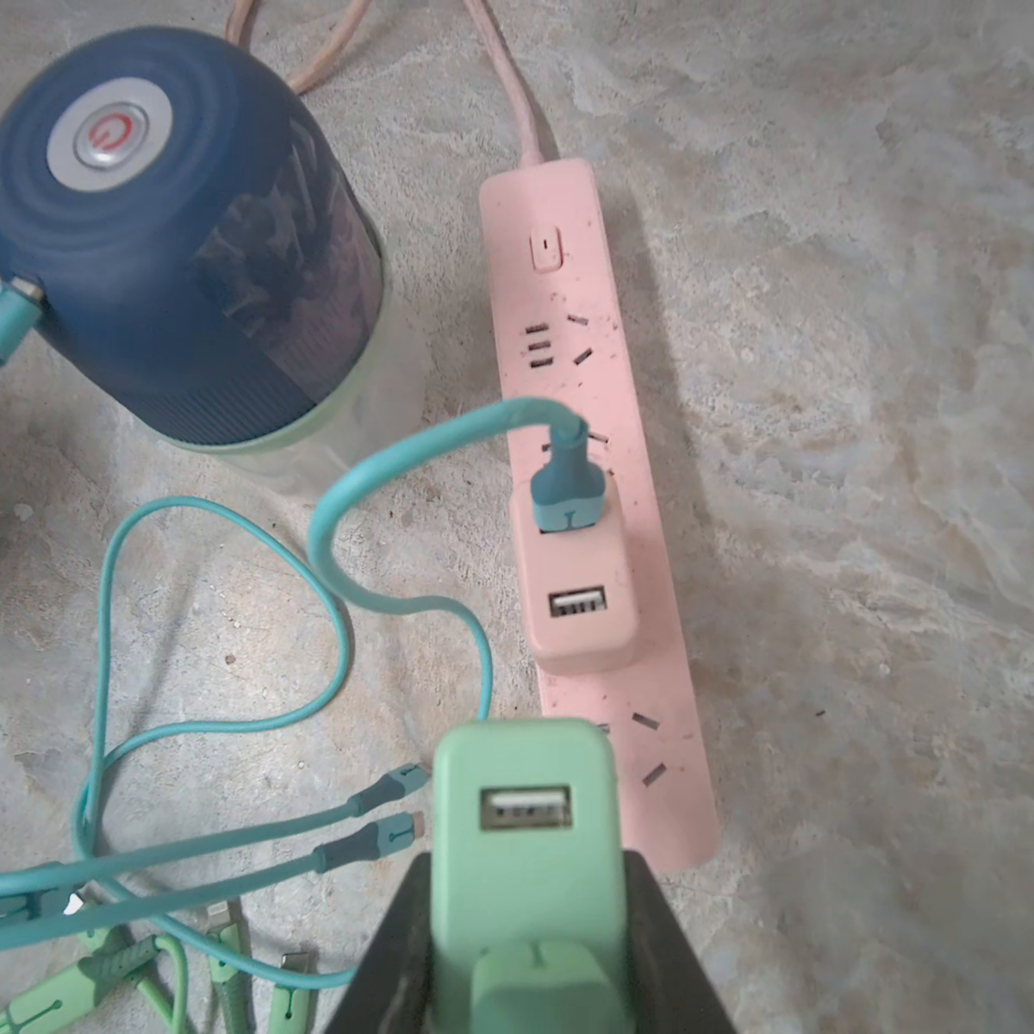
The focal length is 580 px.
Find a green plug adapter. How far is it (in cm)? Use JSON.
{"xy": [527, 837], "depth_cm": 7.4}
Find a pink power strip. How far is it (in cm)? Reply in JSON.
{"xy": [562, 350], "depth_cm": 20.2}
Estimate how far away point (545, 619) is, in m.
0.13
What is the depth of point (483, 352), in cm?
24.0
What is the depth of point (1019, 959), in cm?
16.7
